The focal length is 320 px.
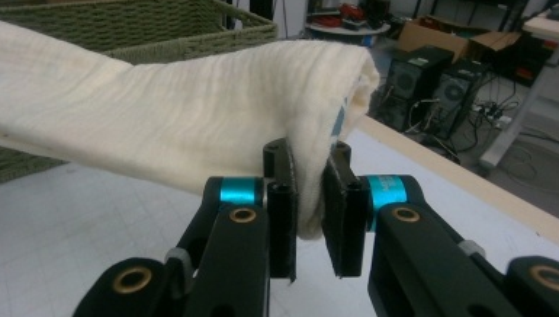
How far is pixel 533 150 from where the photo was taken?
1603 millimetres

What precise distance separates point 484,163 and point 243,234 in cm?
164.4

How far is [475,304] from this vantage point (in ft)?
0.154

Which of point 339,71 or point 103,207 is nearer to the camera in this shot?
point 339,71

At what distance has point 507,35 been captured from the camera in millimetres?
2189

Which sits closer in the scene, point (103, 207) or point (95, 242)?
point (95, 242)

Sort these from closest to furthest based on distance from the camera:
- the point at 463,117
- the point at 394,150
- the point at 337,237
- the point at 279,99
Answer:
the point at 337,237 < the point at 279,99 < the point at 394,150 < the point at 463,117

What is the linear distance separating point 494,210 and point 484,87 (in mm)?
2126

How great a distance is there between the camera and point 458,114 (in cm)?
154.9

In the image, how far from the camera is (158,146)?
6.14 inches

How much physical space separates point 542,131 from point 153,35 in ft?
6.723

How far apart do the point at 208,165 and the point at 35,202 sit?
0.275 metres

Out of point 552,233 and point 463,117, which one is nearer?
point 552,233

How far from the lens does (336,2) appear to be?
9.387ft

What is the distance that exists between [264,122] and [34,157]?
335 mm

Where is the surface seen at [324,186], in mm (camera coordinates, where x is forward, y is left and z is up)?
(98, -14, -9)

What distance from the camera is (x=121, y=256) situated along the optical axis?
0.275 metres

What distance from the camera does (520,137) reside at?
5.537ft

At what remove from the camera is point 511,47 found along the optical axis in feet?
7.051

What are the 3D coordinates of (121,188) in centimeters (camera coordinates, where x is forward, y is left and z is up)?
(34.0, 17.4, -3.3)

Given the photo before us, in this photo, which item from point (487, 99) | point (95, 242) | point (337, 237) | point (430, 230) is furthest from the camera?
point (487, 99)

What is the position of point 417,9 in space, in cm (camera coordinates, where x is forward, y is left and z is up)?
(276.7, -120.8, 130.7)

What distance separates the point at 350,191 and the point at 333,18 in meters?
2.953
